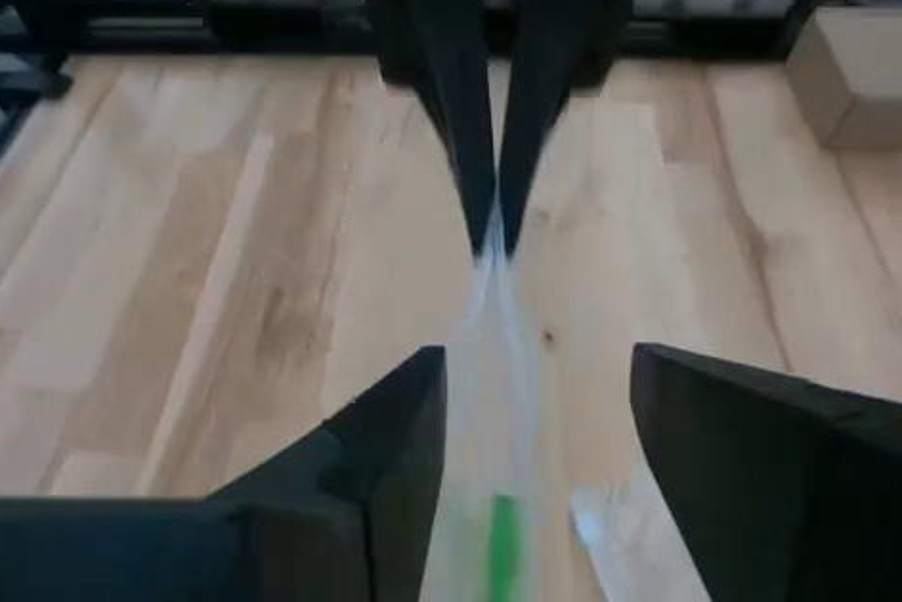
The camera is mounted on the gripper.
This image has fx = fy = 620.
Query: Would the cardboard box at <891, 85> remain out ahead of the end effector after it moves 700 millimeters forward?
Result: no
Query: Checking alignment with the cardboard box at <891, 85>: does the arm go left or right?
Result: right
